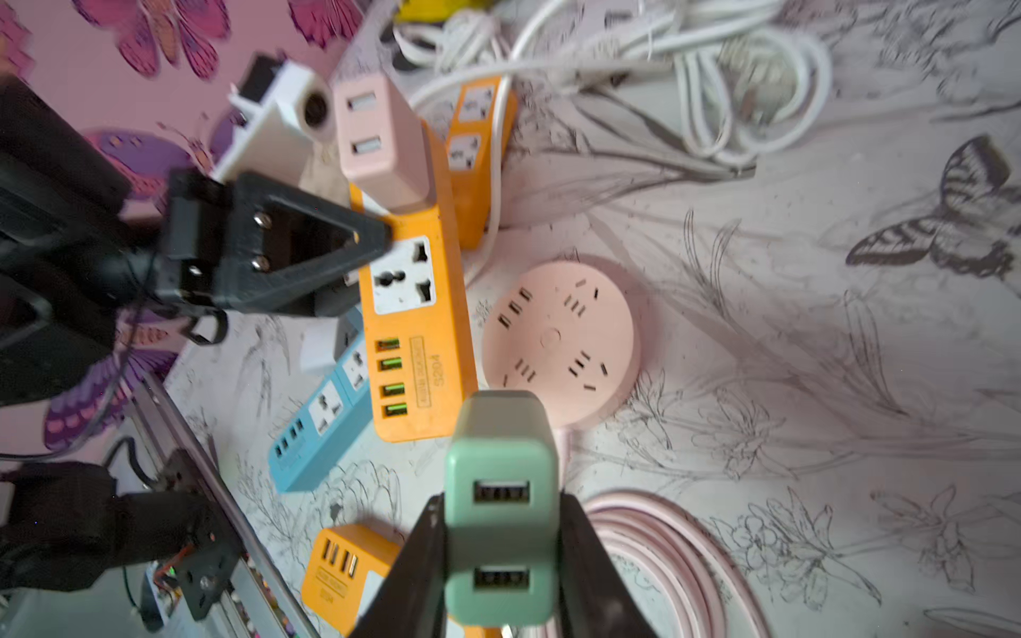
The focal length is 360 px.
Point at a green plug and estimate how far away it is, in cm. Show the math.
Position in the image: (501, 499)
Edge pixels: (444, 508), (559, 508)
Span in pixels = 559 - 444 = 115 px
Real span ≈ 2.5 cm
Distance = focal length · real span / span in pixels = 360 · 2.5 / 115 = 7.8 cm
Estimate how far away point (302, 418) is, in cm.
33.5
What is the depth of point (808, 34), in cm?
25.7
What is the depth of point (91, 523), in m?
0.30
